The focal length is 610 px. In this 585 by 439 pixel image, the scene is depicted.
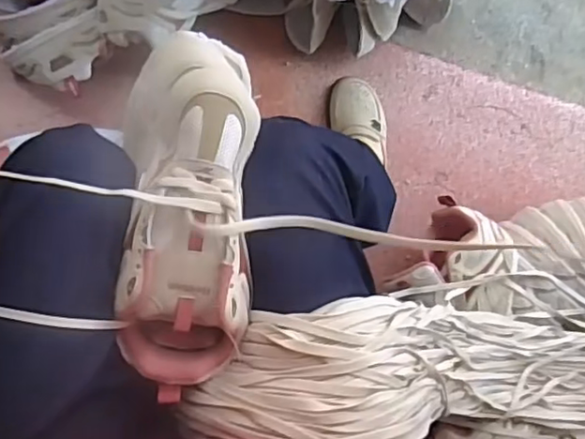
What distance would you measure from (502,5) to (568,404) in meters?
0.695

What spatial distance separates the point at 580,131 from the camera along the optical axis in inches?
41.70

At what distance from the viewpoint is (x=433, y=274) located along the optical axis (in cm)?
80.4

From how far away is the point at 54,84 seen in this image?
0.861m

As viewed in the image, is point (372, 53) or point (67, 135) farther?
point (372, 53)

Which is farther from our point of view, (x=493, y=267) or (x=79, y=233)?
(x=493, y=267)

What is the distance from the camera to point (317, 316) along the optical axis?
0.453 metres

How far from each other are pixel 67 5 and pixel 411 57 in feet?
1.765

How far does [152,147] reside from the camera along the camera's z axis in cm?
47.6

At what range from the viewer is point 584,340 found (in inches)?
32.94

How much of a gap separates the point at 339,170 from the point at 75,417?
282 millimetres

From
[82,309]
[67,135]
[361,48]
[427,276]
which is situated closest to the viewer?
[82,309]

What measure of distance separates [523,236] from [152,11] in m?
0.599

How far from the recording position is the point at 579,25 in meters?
1.134

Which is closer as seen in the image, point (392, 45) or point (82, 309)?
point (82, 309)

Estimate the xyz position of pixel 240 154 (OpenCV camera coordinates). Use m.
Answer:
(-0.040, -0.050, 0.471)

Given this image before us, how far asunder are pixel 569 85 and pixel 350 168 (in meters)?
0.729

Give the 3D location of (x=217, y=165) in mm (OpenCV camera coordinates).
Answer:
(-54, -39, 445)

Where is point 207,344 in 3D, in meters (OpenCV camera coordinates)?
(-0.067, 0.099, 0.483)

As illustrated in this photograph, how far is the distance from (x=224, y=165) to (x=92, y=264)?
4.60 inches

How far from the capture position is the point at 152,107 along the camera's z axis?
490 mm

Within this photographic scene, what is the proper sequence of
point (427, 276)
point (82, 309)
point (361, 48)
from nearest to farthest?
point (82, 309) → point (427, 276) → point (361, 48)

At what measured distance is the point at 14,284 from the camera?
17.00 inches
